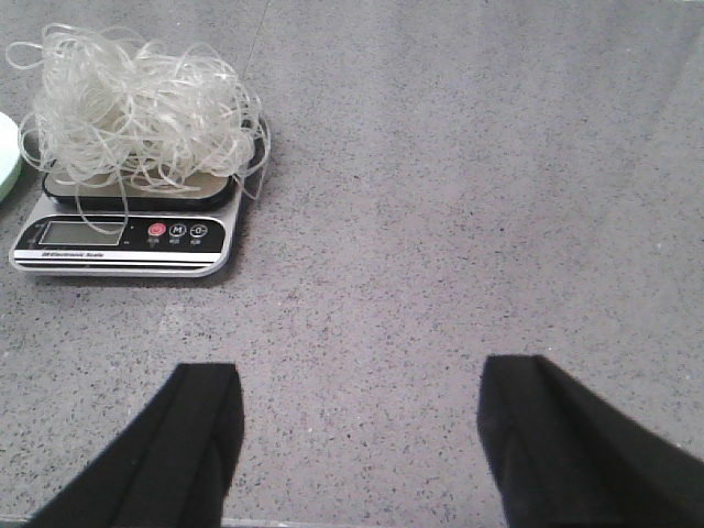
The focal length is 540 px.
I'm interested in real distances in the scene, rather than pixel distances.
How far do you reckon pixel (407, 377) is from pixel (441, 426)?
approx. 0.035 m
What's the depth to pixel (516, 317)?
approx. 0.362 m
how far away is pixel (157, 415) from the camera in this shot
approx. 0.091 m
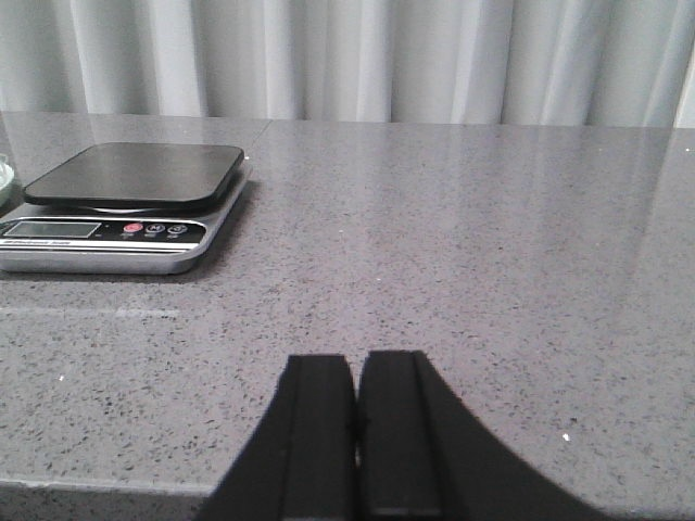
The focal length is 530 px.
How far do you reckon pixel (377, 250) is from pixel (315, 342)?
approx. 0.121 m
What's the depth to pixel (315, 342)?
approx. 0.279 m
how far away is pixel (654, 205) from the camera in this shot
approx. 0.473 m
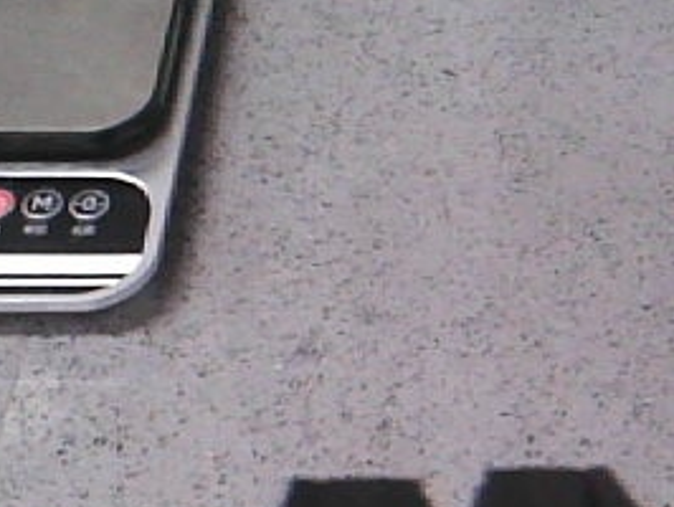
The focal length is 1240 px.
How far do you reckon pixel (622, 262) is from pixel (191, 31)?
approx. 0.174 m
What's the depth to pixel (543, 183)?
approx. 0.416 m
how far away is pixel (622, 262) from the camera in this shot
approx. 0.390 m
